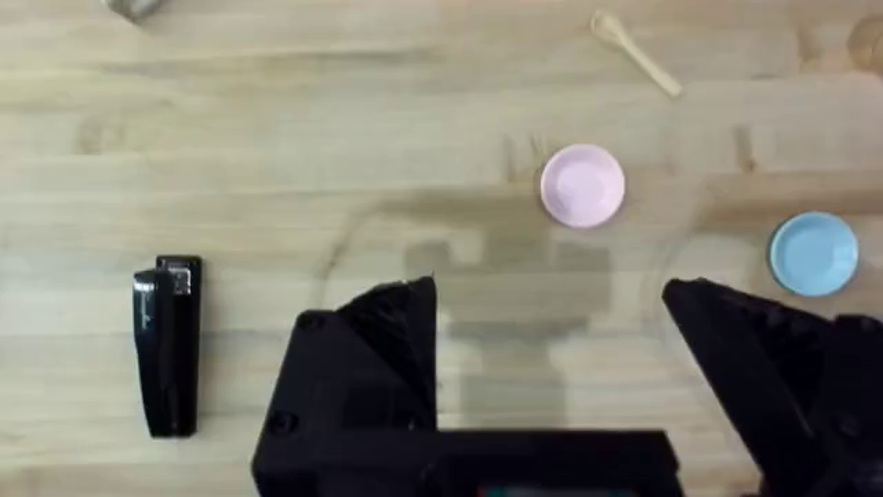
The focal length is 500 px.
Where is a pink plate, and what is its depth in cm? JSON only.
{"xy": [582, 185], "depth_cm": 48.5}
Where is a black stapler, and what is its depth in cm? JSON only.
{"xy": [167, 344], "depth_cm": 47.0}
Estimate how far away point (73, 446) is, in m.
0.521
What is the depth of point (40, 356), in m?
0.519
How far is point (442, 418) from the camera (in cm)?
50.4
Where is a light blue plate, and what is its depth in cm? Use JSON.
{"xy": [813, 251], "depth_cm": 47.9}
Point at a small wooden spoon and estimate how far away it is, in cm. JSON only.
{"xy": [633, 51], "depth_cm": 48.2}
